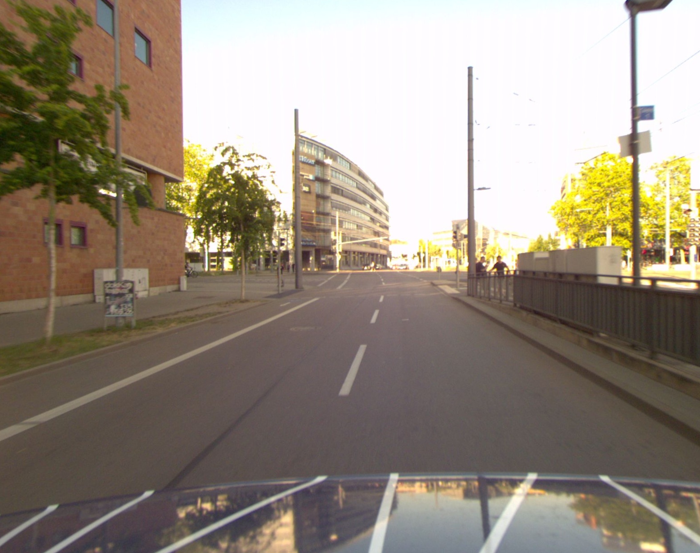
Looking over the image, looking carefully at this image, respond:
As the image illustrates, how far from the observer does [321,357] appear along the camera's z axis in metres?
7.59

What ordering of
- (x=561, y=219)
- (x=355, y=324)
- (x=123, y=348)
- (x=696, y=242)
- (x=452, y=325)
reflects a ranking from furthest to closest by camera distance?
(x=561, y=219)
(x=696, y=242)
(x=355, y=324)
(x=452, y=325)
(x=123, y=348)

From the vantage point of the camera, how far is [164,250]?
23.1m

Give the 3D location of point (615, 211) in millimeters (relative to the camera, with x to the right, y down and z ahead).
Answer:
(43537, -10502, 61568)

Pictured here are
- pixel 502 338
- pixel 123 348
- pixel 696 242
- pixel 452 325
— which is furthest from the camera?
pixel 696 242

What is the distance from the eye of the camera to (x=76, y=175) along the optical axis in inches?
359

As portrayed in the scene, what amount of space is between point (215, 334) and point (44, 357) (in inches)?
138

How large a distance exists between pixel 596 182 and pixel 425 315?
65419mm

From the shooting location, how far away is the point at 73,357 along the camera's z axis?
848 cm

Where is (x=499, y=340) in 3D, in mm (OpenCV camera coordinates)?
(3148, 1319, 8178)

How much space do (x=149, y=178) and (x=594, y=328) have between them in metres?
22.1

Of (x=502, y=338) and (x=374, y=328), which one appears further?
(x=374, y=328)

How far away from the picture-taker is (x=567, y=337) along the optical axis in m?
6.62

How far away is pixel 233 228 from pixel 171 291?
25.1 ft

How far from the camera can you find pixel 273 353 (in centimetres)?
834

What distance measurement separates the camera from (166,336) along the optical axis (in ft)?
34.9

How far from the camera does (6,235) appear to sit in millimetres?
14129

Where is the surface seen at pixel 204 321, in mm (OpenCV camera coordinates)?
(-4355, 1389, 13280)

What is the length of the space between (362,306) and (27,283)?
11.2 m

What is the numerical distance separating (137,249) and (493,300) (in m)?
17.0

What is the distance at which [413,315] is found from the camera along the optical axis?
41.3 feet

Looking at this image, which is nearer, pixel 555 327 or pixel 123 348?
pixel 555 327

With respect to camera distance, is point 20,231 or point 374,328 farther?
point 20,231
